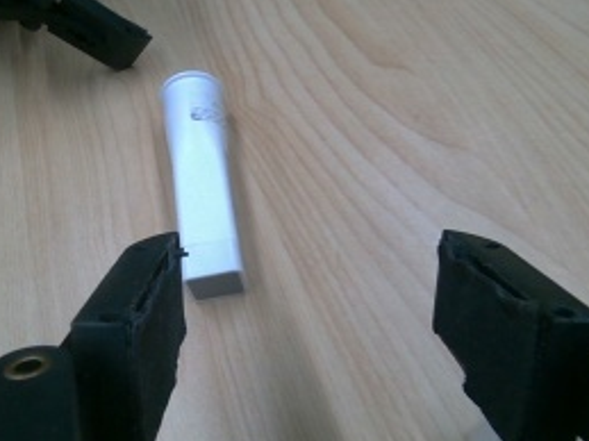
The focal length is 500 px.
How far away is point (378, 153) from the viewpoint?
0.20 meters

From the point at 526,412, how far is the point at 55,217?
17.7 centimetres

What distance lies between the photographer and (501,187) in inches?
7.51

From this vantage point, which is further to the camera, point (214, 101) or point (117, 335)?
point (214, 101)

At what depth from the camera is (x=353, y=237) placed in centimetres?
18.1

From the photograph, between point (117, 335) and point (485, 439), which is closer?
point (117, 335)

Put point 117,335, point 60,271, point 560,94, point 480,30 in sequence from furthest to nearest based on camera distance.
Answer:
1. point 480,30
2. point 560,94
3. point 60,271
4. point 117,335

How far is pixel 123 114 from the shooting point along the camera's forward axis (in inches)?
8.65

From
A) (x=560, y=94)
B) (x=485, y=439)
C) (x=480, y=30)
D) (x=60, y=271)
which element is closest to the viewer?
(x=485, y=439)

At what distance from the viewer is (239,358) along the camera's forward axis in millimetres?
158

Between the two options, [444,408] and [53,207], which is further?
[53,207]

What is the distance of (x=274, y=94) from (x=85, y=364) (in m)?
0.17

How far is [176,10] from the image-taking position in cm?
26.0

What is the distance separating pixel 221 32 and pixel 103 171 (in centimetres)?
9.7

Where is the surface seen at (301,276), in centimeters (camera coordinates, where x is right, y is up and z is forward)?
(0.2, -2.0, 17.4)

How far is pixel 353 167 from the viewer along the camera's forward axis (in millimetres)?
199

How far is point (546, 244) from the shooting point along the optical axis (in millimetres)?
177

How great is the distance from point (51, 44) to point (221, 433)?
213 millimetres

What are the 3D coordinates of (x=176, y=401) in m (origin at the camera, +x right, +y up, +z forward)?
(-0.037, -0.057, 0.152)

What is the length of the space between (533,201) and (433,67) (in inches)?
3.09

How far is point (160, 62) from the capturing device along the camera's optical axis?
238 millimetres

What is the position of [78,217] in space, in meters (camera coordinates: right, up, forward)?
(-0.085, 0.001, 0.190)

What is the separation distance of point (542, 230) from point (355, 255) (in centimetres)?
6.7
